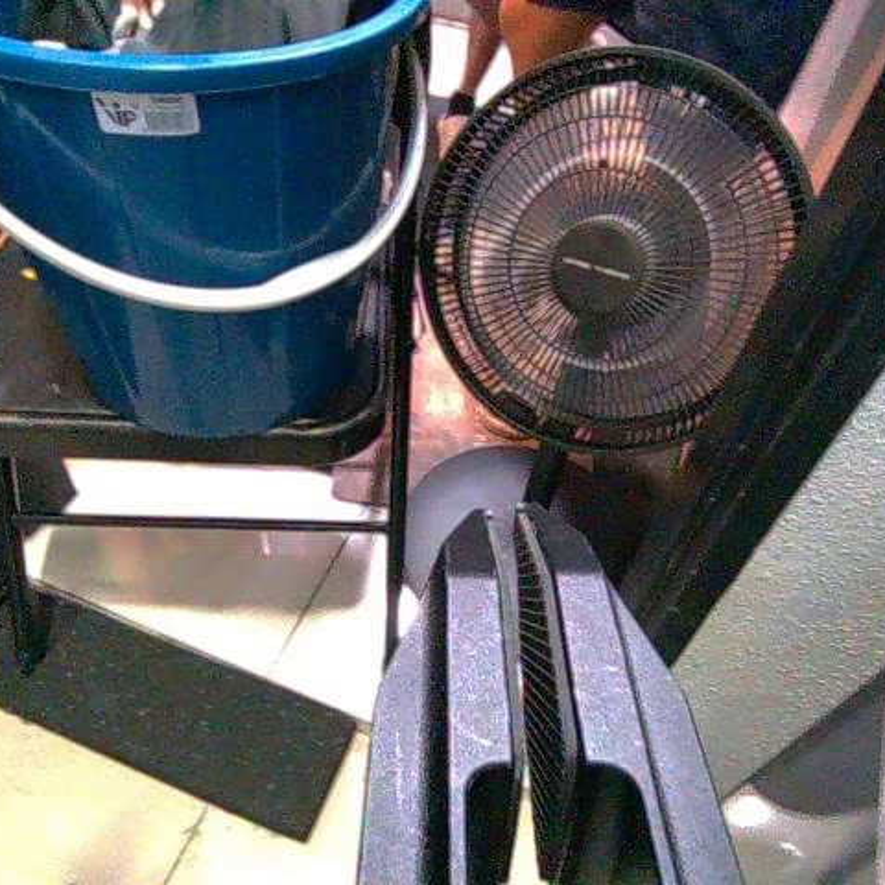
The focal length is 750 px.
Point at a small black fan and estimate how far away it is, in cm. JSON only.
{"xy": [616, 211], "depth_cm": 60.9}
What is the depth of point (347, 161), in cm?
43.6
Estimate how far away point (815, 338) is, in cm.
35.1
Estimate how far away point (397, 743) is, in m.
0.069
